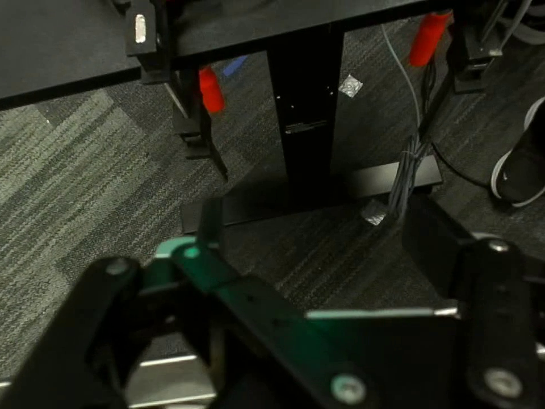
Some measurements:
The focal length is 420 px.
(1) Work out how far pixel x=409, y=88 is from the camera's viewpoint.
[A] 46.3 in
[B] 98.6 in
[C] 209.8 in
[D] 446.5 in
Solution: [A] 46.3 in
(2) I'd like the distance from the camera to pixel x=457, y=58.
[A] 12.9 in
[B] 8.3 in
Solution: [A] 12.9 in
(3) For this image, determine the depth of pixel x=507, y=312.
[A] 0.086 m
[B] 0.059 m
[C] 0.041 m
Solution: [A] 0.086 m
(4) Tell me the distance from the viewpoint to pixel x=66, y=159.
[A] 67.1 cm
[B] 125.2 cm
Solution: [B] 125.2 cm
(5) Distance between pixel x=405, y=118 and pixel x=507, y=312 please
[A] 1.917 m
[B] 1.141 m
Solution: [B] 1.141 m
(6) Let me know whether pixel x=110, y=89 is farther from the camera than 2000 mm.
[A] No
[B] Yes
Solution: [A] No
